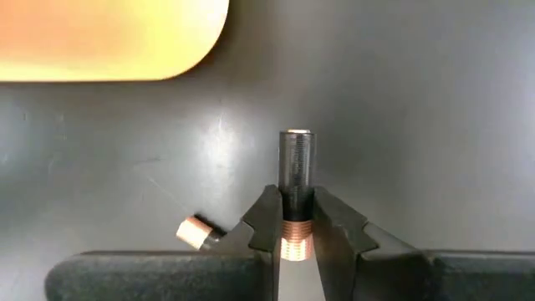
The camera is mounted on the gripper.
(1) To pick up the silvery Energizer battery, how wide is it across, in cm? Tell me briefly.
Solution: roughly 1.2cm
(2) I need the length of the silvery Energizer battery. Report lengths in cm. Tell me briefly.
Solution: 3.2cm.
(3) distance from camera to the silvery Energizer battery, in cm? Tell me briefly.
Solution: About 9.3cm.
